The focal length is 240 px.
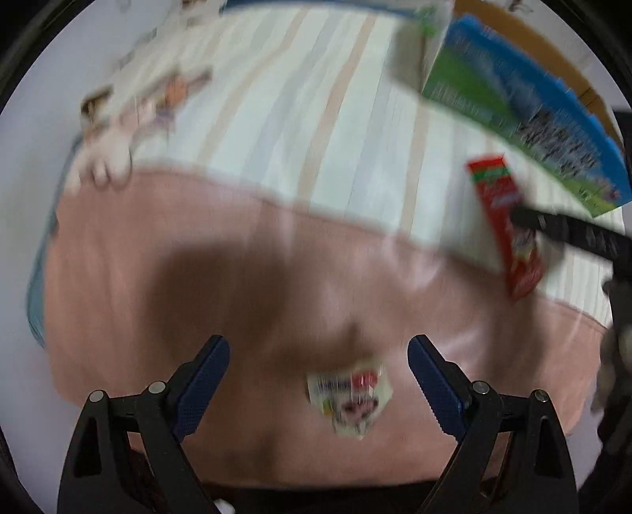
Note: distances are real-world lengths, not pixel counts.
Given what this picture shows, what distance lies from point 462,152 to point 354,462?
0.274 metres

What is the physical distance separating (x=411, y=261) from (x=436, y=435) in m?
0.149

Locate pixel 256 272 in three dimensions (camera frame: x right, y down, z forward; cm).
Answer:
(-3.8, 0.7, 15.8)

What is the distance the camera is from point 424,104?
0.564ft

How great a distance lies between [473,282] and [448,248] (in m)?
0.035

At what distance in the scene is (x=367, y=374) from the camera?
0.500 feet

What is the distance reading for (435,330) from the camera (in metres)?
0.154

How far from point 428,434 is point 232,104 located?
12.39 inches

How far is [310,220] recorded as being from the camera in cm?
16.0

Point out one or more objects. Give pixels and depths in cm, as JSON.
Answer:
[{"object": "striped white blanket", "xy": [276, 119], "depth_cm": 16.5}, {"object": "pink blanket", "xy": [197, 277], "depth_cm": 15.8}, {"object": "small white snack packet", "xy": [351, 397], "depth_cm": 15.1}]

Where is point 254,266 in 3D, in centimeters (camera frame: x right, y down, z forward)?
(-4.0, 0.3, 15.9)

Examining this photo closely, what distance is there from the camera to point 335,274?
15.7 centimetres

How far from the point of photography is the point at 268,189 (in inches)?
6.38

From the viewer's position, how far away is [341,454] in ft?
0.491

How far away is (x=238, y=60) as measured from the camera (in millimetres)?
169
